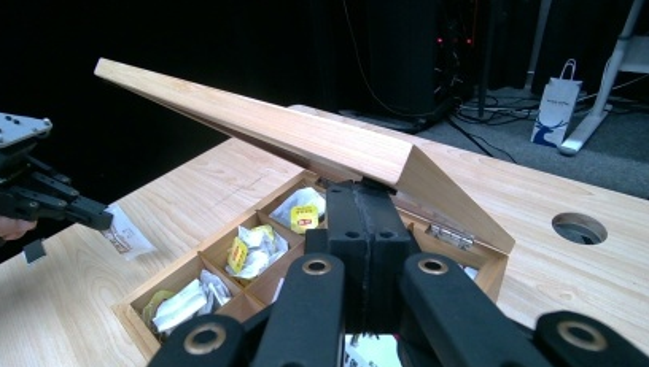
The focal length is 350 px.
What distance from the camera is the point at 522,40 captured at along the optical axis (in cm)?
193.1

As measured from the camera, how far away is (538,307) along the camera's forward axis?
307 mm

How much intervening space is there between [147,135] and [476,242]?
102.7 centimetres

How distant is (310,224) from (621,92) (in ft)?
7.248

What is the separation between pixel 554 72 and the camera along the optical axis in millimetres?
1825

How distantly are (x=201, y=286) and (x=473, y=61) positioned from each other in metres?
2.100

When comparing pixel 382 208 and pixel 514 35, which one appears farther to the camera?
pixel 514 35

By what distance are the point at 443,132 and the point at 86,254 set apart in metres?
1.676

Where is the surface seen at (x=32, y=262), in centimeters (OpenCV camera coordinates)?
(-38.8, 10.6, 45.6)

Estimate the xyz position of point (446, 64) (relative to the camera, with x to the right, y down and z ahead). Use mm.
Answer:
(644, -631, 1824)

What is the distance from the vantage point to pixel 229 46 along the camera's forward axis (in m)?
1.196

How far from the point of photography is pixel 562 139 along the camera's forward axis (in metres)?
1.533

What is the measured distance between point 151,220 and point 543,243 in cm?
49.3

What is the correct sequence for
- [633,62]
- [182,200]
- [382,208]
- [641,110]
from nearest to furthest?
[382,208] < [182,200] < [633,62] < [641,110]

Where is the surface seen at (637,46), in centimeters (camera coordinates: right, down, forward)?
(133.6, -58.5, 146.9)

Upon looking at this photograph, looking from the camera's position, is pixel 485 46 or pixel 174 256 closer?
pixel 174 256

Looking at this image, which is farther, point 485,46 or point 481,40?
point 481,40

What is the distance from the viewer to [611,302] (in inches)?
11.87

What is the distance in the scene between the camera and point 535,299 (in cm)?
31.3

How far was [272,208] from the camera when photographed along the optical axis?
0.364m

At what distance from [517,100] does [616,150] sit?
601mm

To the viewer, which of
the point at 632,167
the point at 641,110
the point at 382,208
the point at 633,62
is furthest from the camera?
the point at 641,110

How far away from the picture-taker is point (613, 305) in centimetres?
29.9
